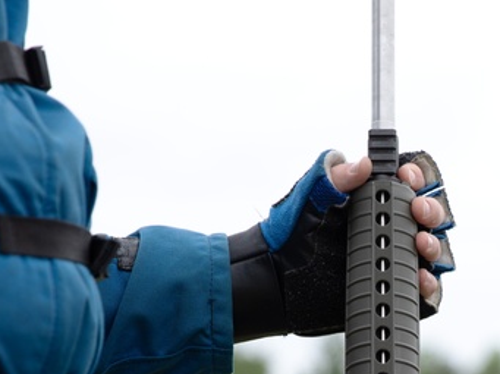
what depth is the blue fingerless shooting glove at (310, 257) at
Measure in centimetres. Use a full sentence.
The depth of the blue fingerless shooting glove at (310, 257) is 171.3 centimetres.
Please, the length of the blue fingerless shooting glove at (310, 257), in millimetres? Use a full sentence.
The longest visible dimension of the blue fingerless shooting glove at (310, 257) is 182 millimetres.
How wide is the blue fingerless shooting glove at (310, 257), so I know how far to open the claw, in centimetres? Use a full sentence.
Width-wise, the blue fingerless shooting glove at (310, 257) comes in at 10.1 centimetres.
